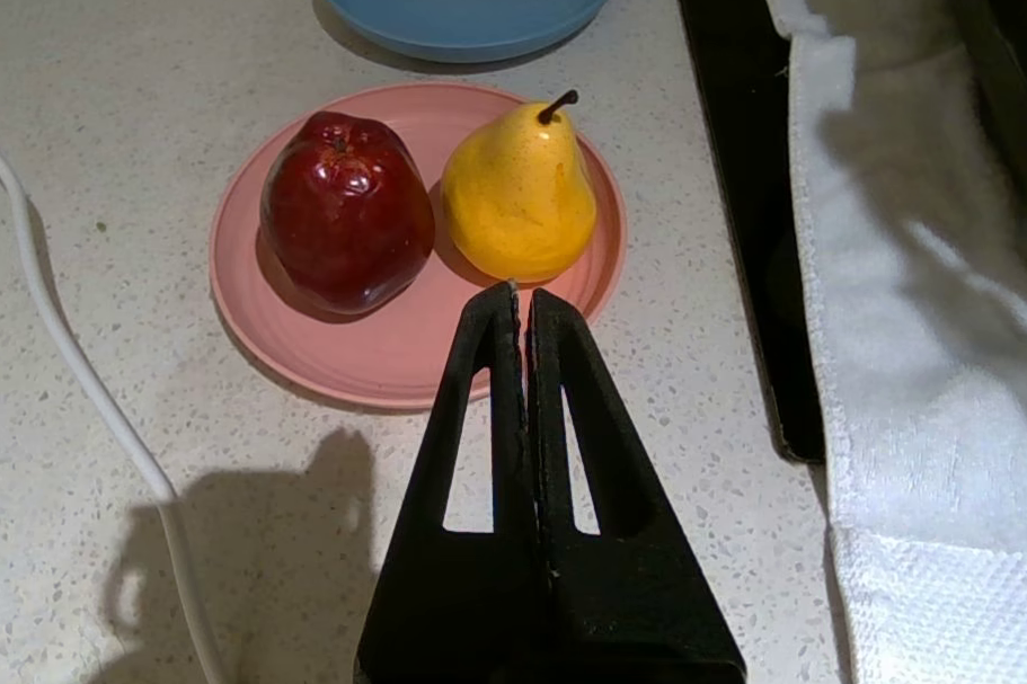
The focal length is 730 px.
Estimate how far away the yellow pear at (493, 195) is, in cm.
31.3
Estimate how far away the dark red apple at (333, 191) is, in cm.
29.8
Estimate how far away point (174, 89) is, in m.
0.44
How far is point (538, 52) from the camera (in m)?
0.45
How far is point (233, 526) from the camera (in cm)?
29.4
